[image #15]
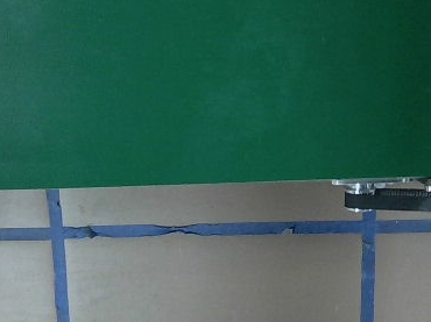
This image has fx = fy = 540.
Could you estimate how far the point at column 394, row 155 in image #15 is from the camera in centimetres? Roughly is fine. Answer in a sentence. From the look of it, the point at column 394, row 155 in image #15 is 33cm from the camera.
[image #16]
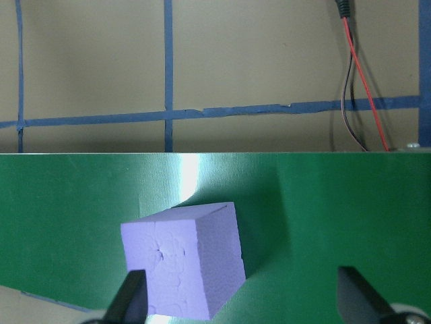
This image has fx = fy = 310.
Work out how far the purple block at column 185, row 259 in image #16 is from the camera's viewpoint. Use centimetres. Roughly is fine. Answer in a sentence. The range from the camera to the purple block at column 185, row 259 in image #16 is 18cm.
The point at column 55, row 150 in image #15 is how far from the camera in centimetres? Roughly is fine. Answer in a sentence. Relative to the camera, the point at column 55, row 150 in image #15 sits at a depth of 34cm.
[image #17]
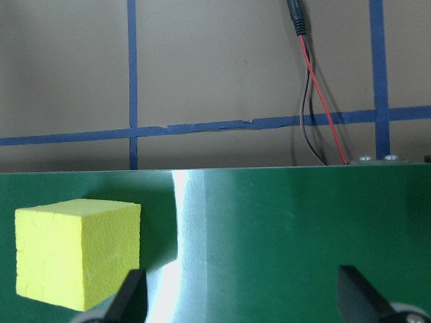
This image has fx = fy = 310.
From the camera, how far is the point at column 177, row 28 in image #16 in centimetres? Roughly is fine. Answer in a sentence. The range from the camera to the point at column 177, row 28 in image #16 is 32cm.
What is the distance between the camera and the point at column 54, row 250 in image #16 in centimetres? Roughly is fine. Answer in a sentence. From the lens, the point at column 54, row 250 in image #16 is about 31cm away.
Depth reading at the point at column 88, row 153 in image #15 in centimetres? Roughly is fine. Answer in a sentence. The estimated depth of the point at column 88, row 153 in image #15 from the camera is 34cm.
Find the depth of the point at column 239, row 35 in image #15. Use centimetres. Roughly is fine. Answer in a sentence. In camera coordinates, the point at column 239, row 35 in image #15 has a depth of 32cm.
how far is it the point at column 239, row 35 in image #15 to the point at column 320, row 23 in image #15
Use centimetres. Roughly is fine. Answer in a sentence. Between the point at column 239, row 35 in image #15 and the point at column 320, row 23 in image #15, the distance is 5cm.
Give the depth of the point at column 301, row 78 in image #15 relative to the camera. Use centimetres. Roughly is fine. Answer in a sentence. The camera is separated from the point at column 301, row 78 in image #15 by 33cm.
